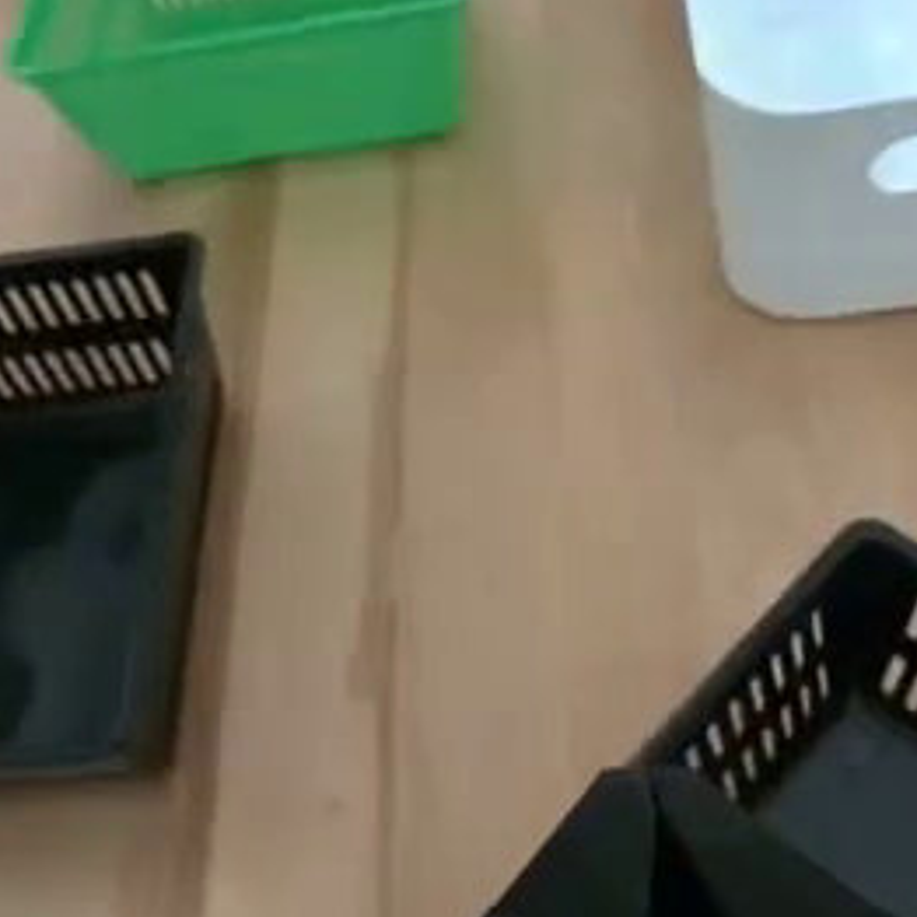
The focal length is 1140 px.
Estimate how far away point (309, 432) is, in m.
0.336
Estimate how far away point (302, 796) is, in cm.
28.6
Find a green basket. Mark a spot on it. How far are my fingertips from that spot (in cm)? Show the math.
Where the fingertips would meet: at (643, 811), depth ≈ 10.9 cm
Green basket: at (204, 75), depth ≈ 35.3 cm
Ahead = object depth − fingertip depth = 35.3 − 10.9 = 24.4 cm
Right of the fingertips ≈ -11.3 cm
Down from the fingertips ≈ -18.8 cm
Distance = √(ahead² + right² + down²) = √(24.4² + (-11.3)² + (-18.8)²) = 32.8 cm
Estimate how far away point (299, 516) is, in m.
0.324
